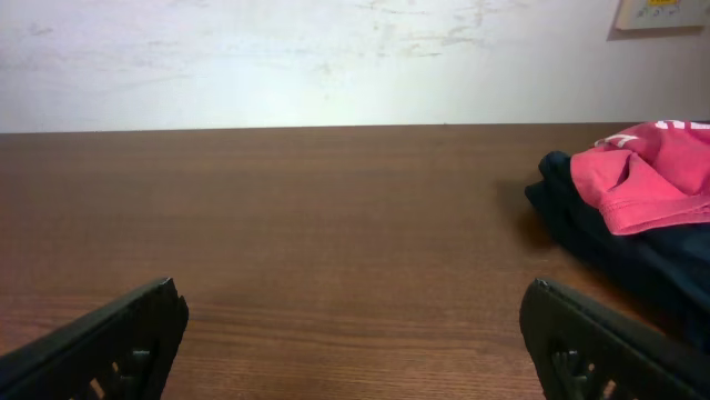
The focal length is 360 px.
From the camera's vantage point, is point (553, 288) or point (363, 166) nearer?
point (553, 288)

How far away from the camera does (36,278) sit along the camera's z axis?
356mm

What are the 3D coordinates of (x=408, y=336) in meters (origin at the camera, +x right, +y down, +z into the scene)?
(0.045, 0.107, 0.281)

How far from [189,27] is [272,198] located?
317mm

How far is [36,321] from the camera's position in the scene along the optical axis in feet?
1.024

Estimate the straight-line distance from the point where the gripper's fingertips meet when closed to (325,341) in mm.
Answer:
202

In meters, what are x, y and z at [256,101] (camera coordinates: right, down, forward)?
(-0.161, -0.164, 0.609)

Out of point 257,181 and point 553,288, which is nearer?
point 553,288

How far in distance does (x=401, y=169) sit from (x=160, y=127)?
1.482 ft

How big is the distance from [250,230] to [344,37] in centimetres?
32.8

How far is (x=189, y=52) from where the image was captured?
0.571 meters

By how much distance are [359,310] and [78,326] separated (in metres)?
0.252

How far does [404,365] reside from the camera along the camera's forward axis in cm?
26.2

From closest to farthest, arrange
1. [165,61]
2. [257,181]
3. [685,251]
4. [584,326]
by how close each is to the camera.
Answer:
1. [584,326]
2. [685,251]
3. [257,181]
4. [165,61]

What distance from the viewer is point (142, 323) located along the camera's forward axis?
79 millimetres

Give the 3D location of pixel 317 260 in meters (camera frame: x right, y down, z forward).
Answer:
(-0.033, 0.061, 0.356)

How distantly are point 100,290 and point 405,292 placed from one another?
0.287 metres

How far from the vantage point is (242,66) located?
577 mm

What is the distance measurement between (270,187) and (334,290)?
0.659ft

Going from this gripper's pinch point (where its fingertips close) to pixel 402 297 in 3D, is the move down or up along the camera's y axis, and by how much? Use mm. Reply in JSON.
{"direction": "down", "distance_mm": 50}

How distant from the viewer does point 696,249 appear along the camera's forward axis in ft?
0.820

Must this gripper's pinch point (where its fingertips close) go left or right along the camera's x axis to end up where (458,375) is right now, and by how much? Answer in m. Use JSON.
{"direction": "right", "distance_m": 0.076}

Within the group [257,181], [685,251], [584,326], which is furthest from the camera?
[257,181]

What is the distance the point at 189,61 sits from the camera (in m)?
0.579

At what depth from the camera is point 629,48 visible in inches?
20.51

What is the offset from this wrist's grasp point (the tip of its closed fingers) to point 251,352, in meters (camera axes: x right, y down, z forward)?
(-0.077, 0.084, 0.182)

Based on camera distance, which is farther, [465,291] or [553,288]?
[465,291]
